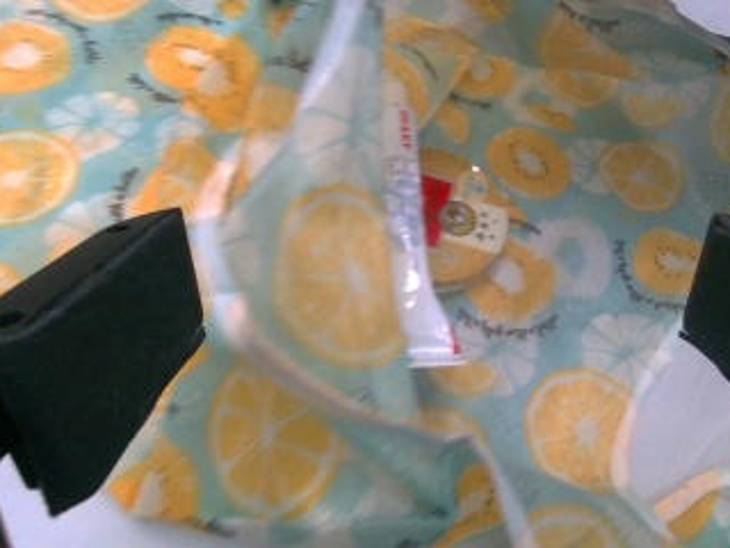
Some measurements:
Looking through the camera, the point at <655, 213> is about 26 centimeters away.
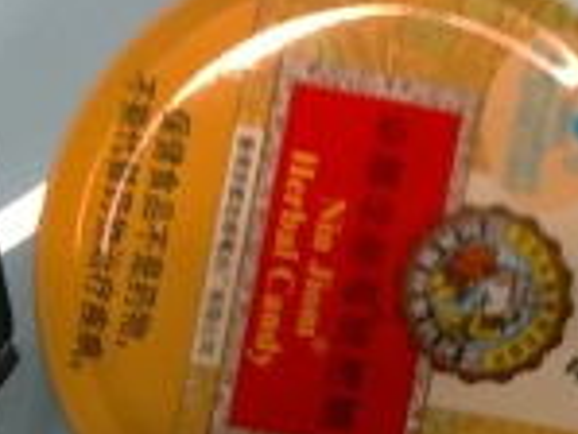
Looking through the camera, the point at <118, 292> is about 9 centimeters away.
